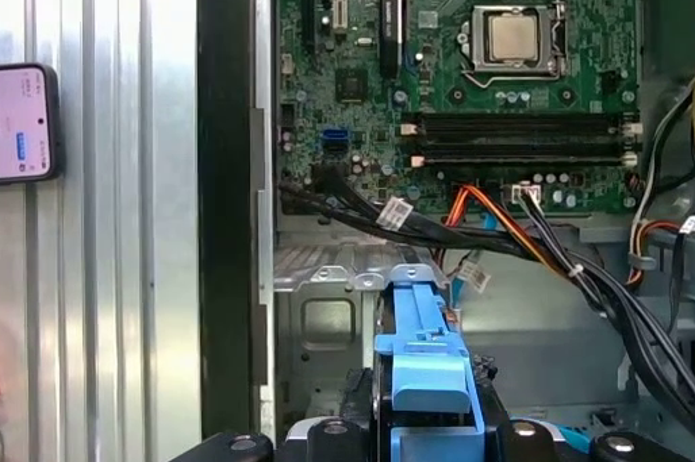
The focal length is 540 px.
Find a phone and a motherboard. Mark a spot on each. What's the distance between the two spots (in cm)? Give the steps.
Phone: at (7, 145), depth ≈ 35.4 cm
Motherboard: at (459, 3), depth ≈ 36.1 cm
Offset in the image plane ≈ 31.8 cm
Depth offset = 36.1 - 35.4 = 0.7 cm
Distance = √(offset in the image plane² + depth offset²) = √(31.8² + 0.7²) = 31.8 cm
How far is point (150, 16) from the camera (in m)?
0.37
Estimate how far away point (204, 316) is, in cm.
20.0
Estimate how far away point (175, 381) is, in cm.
37.1
